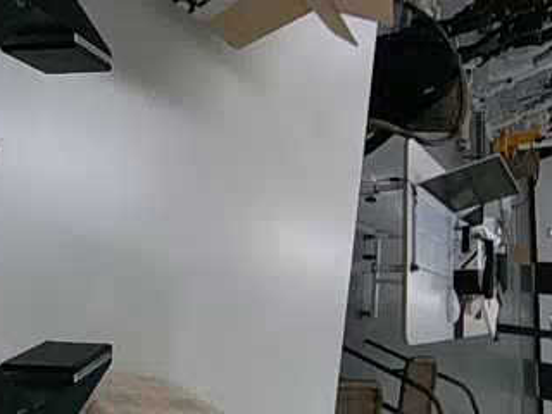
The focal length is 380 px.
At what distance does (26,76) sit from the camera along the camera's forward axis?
23.7 cm

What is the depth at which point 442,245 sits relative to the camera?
48.09 inches

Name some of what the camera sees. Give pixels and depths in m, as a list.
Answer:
- open laptop [473,185]: 1.118 m

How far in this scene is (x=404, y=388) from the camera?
5.216 ft

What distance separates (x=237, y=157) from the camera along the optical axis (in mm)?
388

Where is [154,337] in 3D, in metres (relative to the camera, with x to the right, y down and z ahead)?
(-0.099, 0.106, 0.309)

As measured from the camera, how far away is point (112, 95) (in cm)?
27.7

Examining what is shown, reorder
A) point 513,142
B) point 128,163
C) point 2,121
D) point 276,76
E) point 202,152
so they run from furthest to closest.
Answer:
point 513,142 > point 276,76 > point 202,152 > point 128,163 > point 2,121

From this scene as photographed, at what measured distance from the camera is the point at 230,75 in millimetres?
381

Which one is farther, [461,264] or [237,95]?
[461,264]

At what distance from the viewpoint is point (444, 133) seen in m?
1.442

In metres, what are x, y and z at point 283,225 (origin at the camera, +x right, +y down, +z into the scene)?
(0.010, 0.022, 0.449)

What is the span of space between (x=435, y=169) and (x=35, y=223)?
124.4 cm

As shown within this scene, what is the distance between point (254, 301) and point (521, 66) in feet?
16.667

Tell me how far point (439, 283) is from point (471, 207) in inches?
12.40

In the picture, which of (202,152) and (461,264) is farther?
(461,264)

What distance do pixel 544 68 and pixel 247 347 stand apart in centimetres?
503.2

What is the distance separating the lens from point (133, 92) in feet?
0.952
